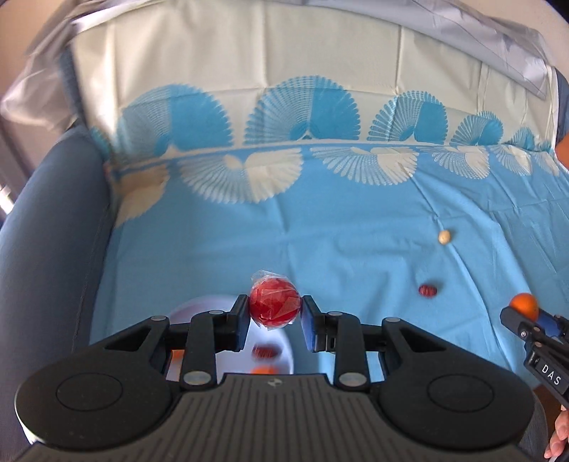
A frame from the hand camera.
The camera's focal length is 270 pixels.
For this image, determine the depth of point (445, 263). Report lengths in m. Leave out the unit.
0.411

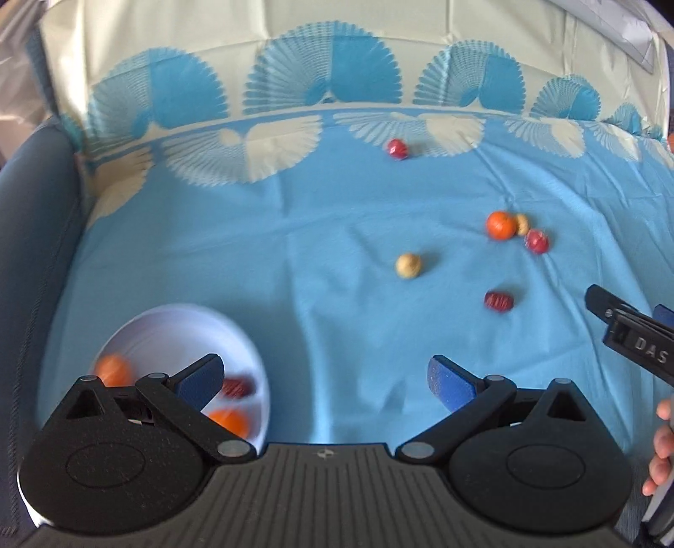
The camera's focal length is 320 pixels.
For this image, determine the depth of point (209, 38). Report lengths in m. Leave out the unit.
0.354

